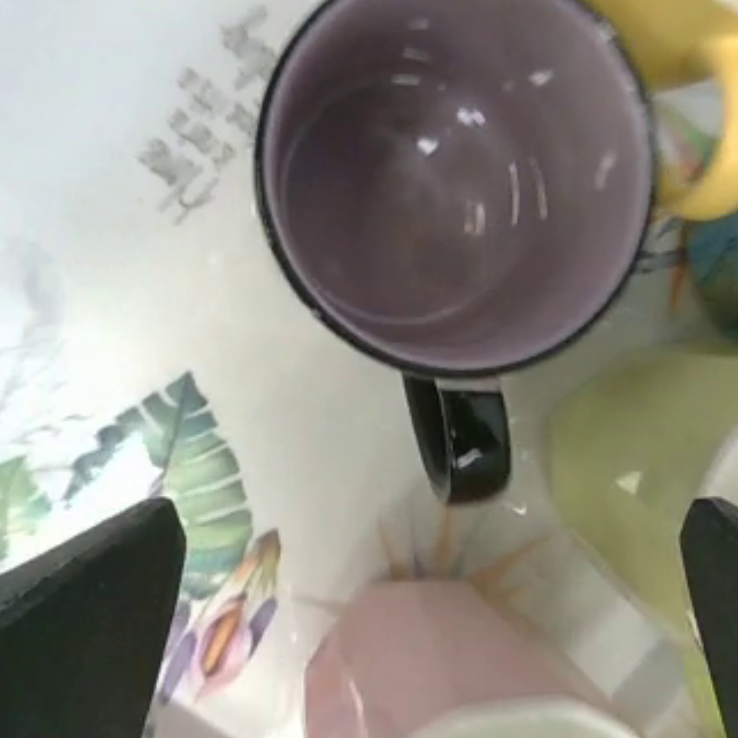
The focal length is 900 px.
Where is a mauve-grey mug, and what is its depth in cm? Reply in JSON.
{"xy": [456, 150], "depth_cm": 26.6}
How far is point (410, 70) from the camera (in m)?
0.237
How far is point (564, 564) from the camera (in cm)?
30.4
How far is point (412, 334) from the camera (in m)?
0.259
